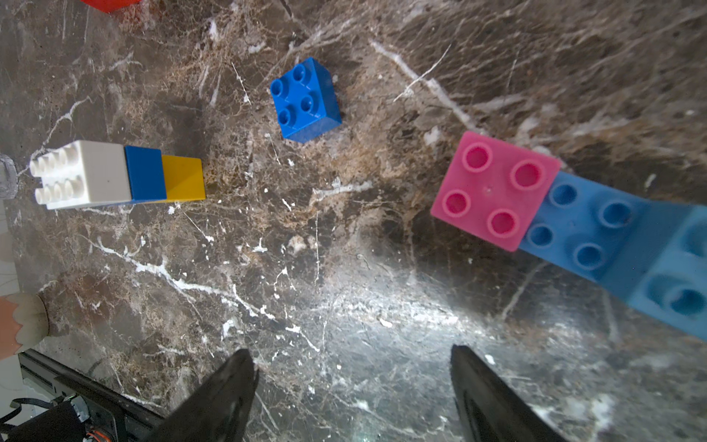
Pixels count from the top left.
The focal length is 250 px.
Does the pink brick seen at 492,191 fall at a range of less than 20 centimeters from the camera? yes
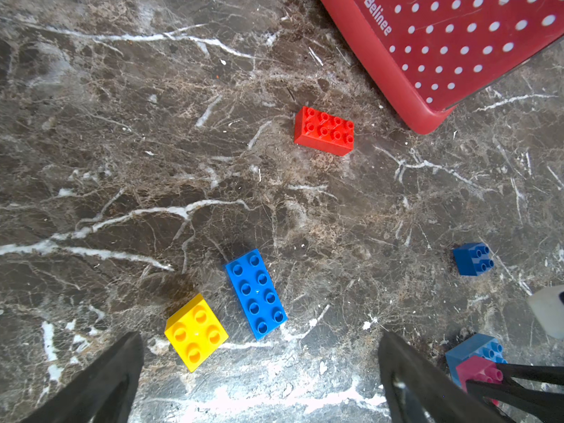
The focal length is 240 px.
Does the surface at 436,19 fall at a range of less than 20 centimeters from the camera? no
